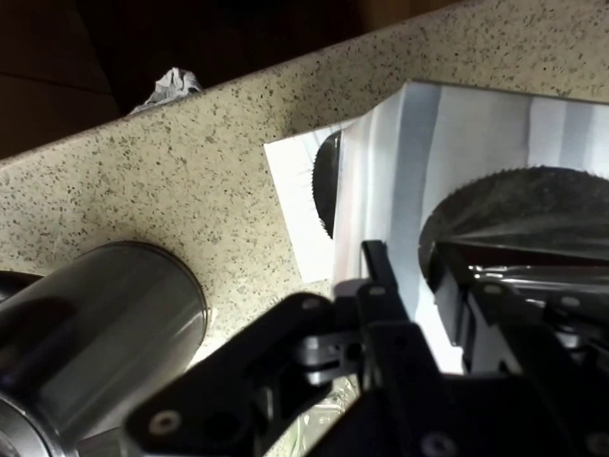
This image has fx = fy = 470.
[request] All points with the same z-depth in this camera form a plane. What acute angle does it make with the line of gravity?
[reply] Approx. 79 deg
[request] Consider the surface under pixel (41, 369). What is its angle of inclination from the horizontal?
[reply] Approx. 88 deg
